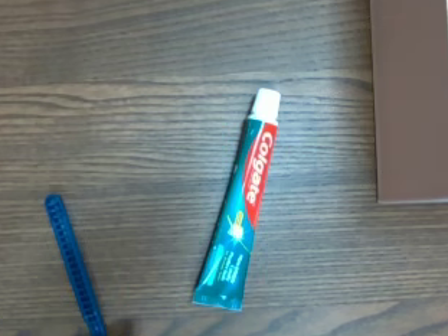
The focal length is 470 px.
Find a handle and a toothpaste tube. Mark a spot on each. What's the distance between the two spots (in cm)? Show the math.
Handle: at (82, 287), depth: about 29.8 cm
Toothpaste tube: at (219, 287), depth: about 30.1 cm
Gap across the image: about 8.7 cm
Depth gap = 30.1 - 29.8 = 0.3 cm
Distance = sqrt(gap across the image^2 + depth gap^2) = sqrt(8.7^2 + 0.3^2) = 8.7 cm
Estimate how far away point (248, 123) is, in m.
0.310
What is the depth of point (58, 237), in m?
0.301
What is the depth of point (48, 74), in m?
0.322
